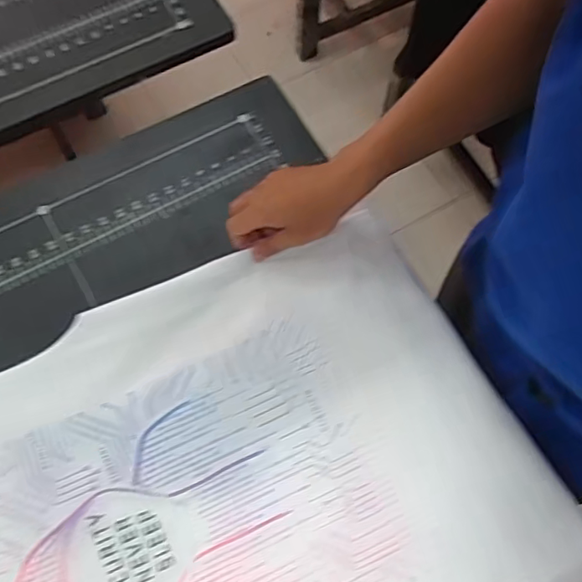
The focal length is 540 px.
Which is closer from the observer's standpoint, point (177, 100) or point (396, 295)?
point (396, 295)

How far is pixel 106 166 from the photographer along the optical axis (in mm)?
640

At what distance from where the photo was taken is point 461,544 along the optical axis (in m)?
0.467

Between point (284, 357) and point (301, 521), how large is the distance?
0.159 meters

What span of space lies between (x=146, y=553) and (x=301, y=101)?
5.516 feet

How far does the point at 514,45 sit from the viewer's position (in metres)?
0.468

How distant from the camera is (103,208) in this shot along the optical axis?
62.3 centimetres

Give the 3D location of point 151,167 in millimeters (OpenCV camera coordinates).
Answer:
(-158, -135, 645)

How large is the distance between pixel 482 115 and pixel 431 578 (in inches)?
16.52

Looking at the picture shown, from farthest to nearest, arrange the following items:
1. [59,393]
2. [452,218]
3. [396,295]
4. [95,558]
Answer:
[452,218], [396,295], [59,393], [95,558]

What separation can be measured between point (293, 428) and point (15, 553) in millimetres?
275

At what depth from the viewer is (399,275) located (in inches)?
23.25

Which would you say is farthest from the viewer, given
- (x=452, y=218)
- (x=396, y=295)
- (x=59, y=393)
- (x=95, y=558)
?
(x=452, y=218)

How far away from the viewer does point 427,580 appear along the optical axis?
454mm

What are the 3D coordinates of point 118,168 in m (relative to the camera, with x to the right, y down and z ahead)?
(-0.195, -0.133, 0.639)

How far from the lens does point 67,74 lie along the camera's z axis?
2.306 ft

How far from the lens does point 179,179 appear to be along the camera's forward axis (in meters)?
0.640

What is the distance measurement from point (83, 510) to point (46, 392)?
11.9 cm

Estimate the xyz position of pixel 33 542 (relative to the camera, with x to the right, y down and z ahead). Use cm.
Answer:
(-23.2, 22.9, 46.4)

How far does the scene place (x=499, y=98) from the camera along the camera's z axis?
49.2cm

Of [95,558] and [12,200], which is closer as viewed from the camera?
[95,558]

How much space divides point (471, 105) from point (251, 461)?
381 millimetres

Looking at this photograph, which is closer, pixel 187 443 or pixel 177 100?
pixel 187 443
